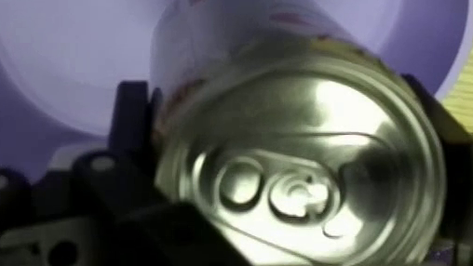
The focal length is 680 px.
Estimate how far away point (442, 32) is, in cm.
22.5
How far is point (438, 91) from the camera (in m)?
0.221
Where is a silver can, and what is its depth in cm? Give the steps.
Location: (294, 130)
Opposite edges: (157, 119), (427, 119)
Apparent span = 427 - 157 = 270 px
True span ≈ 5.2 cm
Depth = focal length * true span / apparent span = 680 * 5.2 / 270 = 13.1 cm
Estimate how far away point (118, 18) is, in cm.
25.0
